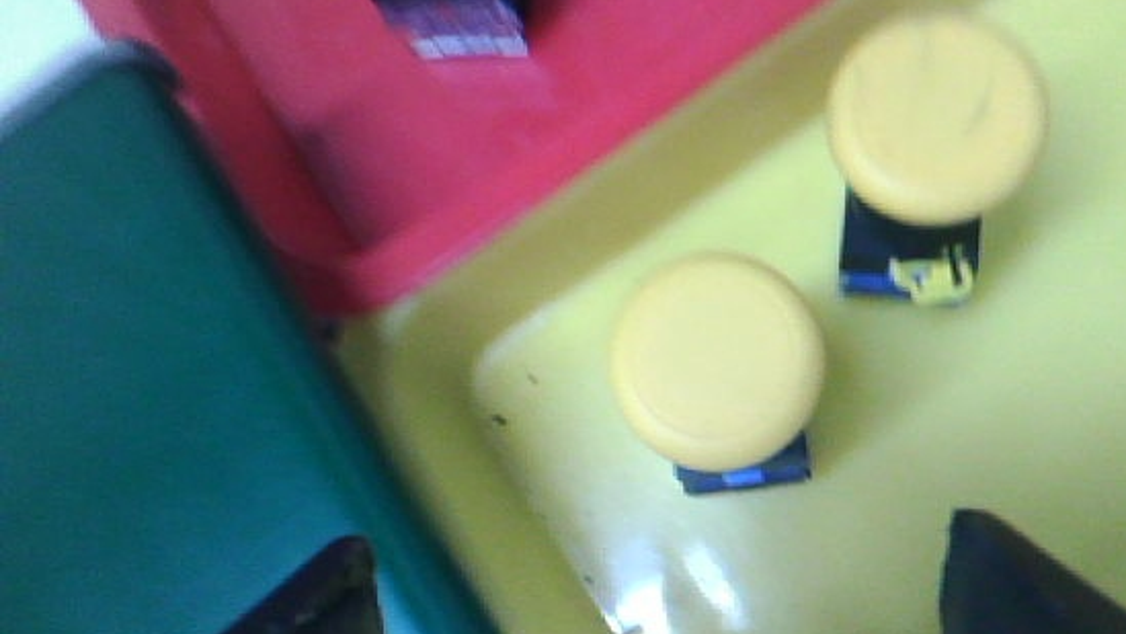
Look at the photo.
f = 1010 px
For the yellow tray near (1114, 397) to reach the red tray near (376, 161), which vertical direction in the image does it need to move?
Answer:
up
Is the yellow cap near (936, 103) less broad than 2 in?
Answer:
yes
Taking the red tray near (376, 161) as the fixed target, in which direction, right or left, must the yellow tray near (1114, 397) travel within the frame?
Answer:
left
